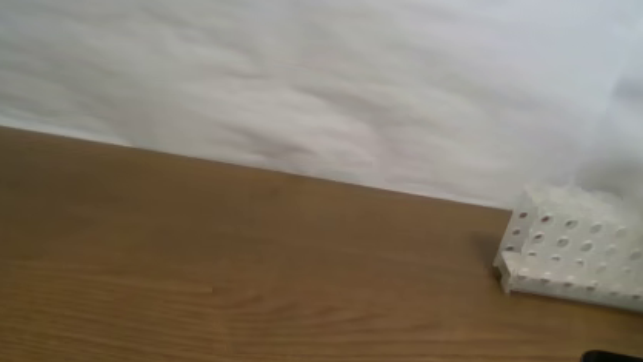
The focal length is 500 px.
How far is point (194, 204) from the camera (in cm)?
53.4
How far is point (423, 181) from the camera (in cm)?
62.3
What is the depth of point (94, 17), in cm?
54.4
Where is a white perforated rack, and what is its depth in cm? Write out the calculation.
Pixel: (603, 250)
Edges: (610, 305), (627, 198)
Size in the image = sqrt((627 - 610)^2 + (305 - 198)^2) = 108 px
Actual size: about 10.1 cm
Depth = focal length * actual size / size in the image = 500 * 10.1 / 108 = 46.8 cm
